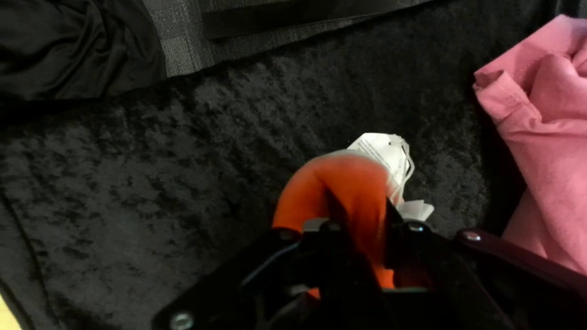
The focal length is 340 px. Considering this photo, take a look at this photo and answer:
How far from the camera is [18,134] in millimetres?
182

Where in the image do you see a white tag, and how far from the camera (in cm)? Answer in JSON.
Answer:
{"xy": [381, 148], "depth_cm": 20.1}

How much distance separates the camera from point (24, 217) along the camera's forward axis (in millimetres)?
190

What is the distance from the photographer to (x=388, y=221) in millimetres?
142

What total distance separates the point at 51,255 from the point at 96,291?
1.32 inches

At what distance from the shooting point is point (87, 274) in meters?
0.201

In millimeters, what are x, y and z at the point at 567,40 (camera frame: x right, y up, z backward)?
(146, 68, -181)

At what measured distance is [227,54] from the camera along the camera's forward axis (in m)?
0.993

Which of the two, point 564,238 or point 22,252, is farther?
point 22,252

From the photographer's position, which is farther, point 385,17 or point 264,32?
point 264,32

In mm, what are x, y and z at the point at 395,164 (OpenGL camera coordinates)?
(61, 1, -203)

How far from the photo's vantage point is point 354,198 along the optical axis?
0.491 ft

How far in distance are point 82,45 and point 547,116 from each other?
1.078m

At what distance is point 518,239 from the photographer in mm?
198

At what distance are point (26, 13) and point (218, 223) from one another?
3.413 feet

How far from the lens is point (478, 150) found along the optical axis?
0.212m

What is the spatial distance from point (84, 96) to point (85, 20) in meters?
0.205
